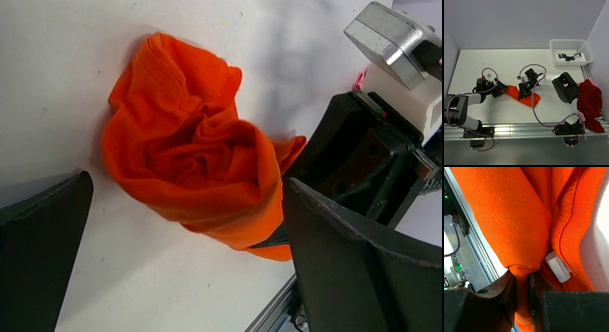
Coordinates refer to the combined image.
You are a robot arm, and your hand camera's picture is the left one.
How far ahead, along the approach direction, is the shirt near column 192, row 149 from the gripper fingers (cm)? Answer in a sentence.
The shirt near column 192, row 149 lies ahead of the gripper tips, along the gripper axis, by 1.4 cm.
